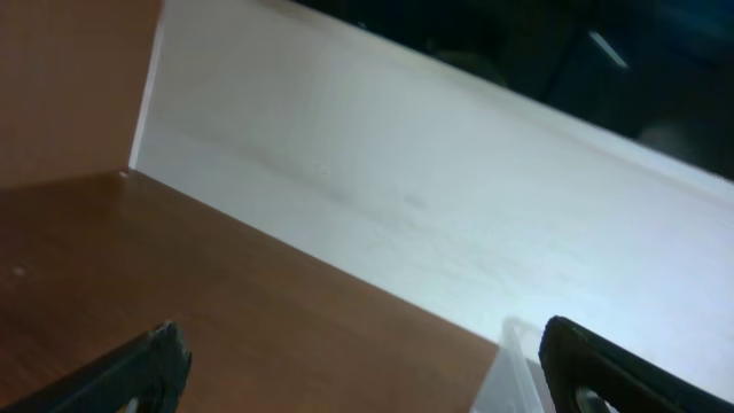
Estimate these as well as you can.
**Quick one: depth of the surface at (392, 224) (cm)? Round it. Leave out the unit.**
63

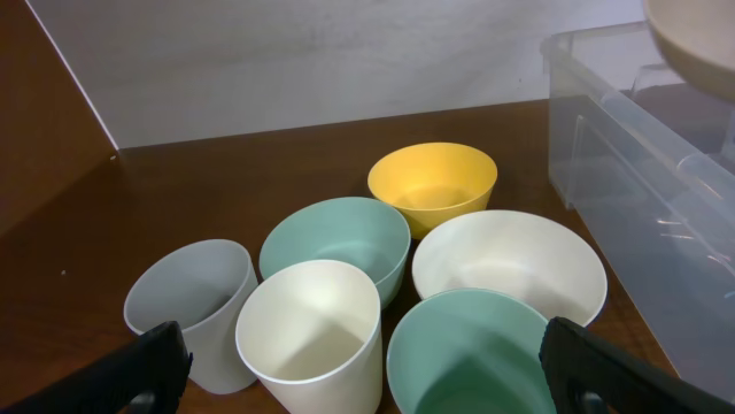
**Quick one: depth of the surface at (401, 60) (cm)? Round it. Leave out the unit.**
55

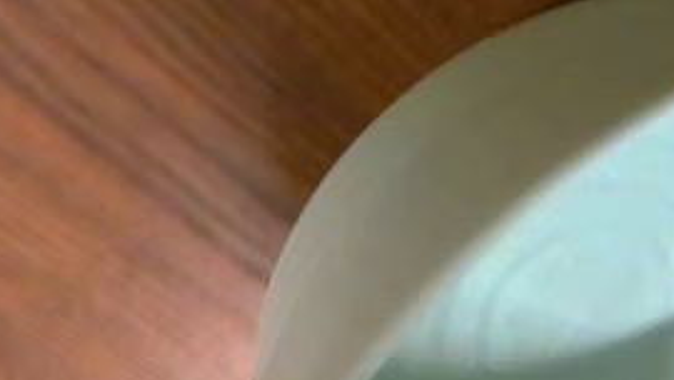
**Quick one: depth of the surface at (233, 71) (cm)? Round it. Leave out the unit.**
12

